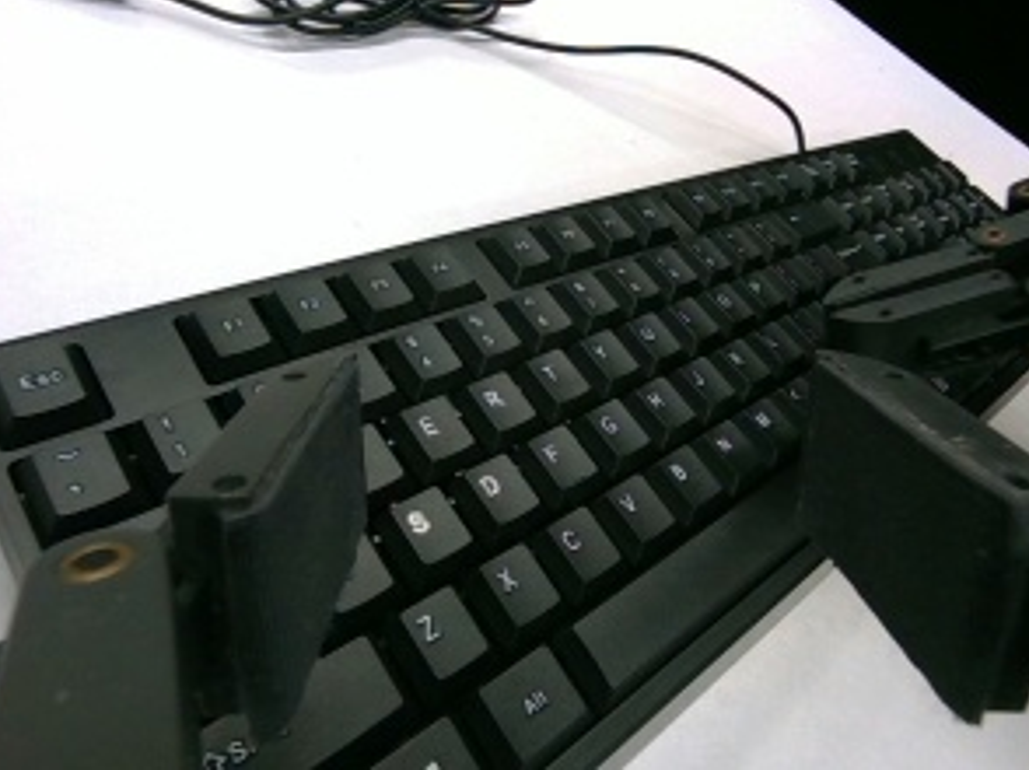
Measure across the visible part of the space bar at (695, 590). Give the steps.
Real size: about 1.6 cm
Edge pixels: (669, 558), (717, 618)
Size in the image = sqrt((717 - 669)^2 + (618 - 558)^2) = 77 px
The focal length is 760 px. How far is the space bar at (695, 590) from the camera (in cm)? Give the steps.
Distance = focal length * real size / size in the image = 760 * 1.6 / 77 = 15.8 cm
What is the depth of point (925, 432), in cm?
7.9
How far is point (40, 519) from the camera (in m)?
0.131
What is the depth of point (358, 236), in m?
0.230
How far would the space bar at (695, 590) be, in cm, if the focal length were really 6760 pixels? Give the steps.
Distance = focal length * real size / size in the image = 6760 * 1.6 / 77 = 140.5 cm
